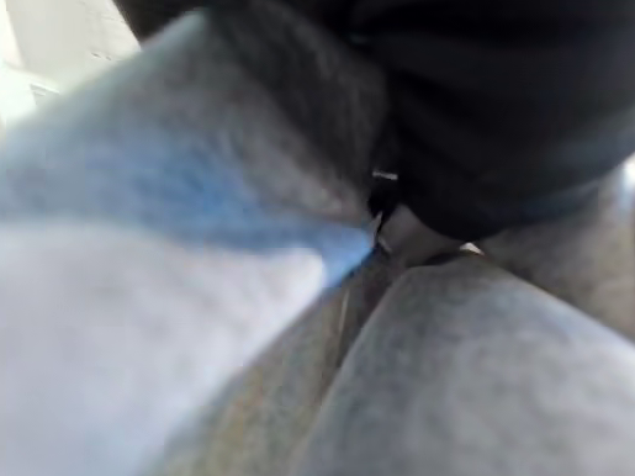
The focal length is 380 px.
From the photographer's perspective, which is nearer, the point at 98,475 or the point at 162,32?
the point at 98,475

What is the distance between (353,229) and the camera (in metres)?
0.079

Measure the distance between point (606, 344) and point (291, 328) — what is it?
5.2 cm

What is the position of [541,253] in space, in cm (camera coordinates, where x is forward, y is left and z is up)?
(7.2, -4.3, -0.3)

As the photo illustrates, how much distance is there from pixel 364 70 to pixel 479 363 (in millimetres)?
51

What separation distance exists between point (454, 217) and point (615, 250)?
0.028m

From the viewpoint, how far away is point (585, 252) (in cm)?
6.8

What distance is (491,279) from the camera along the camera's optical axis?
0.073 m

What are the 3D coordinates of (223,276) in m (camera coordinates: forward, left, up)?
(0.065, 0.016, -0.007)

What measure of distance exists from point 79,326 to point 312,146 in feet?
0.156

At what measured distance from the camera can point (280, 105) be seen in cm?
7.2

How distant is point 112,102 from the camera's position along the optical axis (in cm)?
6.4

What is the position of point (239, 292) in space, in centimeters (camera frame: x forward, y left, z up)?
(6.5, 1.3, -0.9)

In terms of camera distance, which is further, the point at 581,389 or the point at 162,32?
the point at 162,32

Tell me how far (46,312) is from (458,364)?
0.060m

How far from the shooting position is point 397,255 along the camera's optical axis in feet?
0.284

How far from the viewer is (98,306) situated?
56mm

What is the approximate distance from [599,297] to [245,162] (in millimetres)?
68

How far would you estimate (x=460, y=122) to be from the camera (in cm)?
6.0

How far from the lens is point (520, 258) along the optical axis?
0.075m
